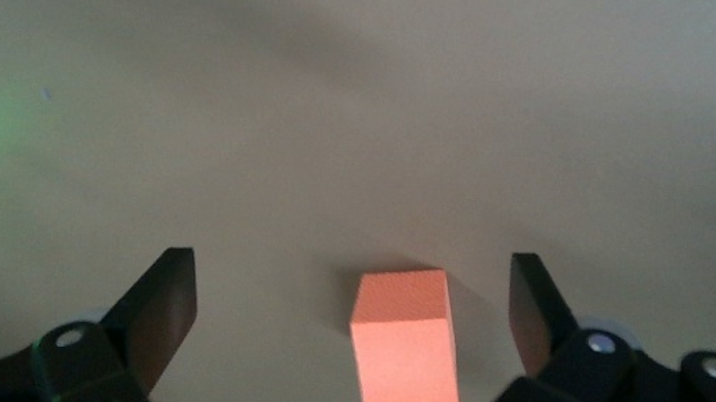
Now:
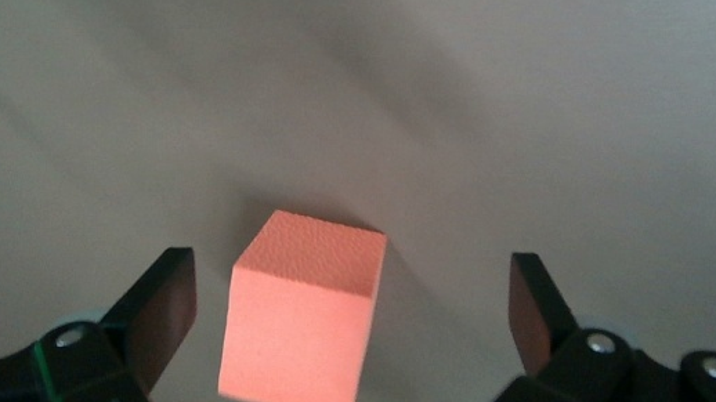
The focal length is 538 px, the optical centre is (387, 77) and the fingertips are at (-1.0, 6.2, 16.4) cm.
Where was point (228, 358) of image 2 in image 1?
[366, 388]
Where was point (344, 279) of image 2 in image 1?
[424, 310]
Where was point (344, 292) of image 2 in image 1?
[427, 320]
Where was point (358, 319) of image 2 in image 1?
[442, 335]
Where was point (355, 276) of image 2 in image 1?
[431, 306]
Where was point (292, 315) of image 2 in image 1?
[398, 345]
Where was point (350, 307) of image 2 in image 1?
[434, 330]
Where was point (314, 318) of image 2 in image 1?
[413, 342]
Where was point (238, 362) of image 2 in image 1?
[373, 389]
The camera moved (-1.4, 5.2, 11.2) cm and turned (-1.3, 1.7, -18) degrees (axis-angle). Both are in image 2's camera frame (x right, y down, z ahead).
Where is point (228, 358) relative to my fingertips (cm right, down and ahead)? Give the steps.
Match in image 1: (366, 388)
Lens distortion: small
Without the rotation = (366, 388) rotated by (1.3, -1.7, 18) degrees = (258, 349)
Shift in x = 258 - 228 = 30 px
Pixels from centre = 258 - 387 = -129 px
Depth = (focal length * move right - pixels from centre * move ahead) / shift = (538 * (-1.4) - (-129) * 11.2) / 30 = (-753.2 - (-1444.8)) / 30 = 691.6 / 30 = 23.1 cm
Right of the camera = (x - centre x) * depth / focal length = (228 - 387) * 23.1 / 538 = -6.8 cm
Down from the camera = (y - centre y) * depth / focal length = (358 - 77) * 23.1 / 538 = 12.1 cm
From the fingertips = (right, down, depth) - fingertips = (-6.8, 12.1, 23.1) - (-1.0, 6.2, 16.4) = (-5.8, 5.9, 6.7) cm
Would closing now pinch that exact spot? no
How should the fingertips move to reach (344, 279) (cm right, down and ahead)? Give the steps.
Match in image 1: (424, 310)
Lens distortion: small, but the shift is too small to rely on once the turn is undone
Estimated depth ≈ 22.2 cm
Right of the camera = (x - centre x) * depth / focal length = (344 - 387) * 22.2 / 538 = -1.8 cm
Down from the camera = (y - centre y) * depth / focal length = (279 - 77) * 22.2 / 538 = 8.3 cm
From the fingertips = (right, down, depth) - fingertips = (-1.8, 8.3, 22.2) - (-1.0, 6.2, 16.4) = (-0.8, 2.1, 5.8) cm
Would closing now pinch that exact spot? no
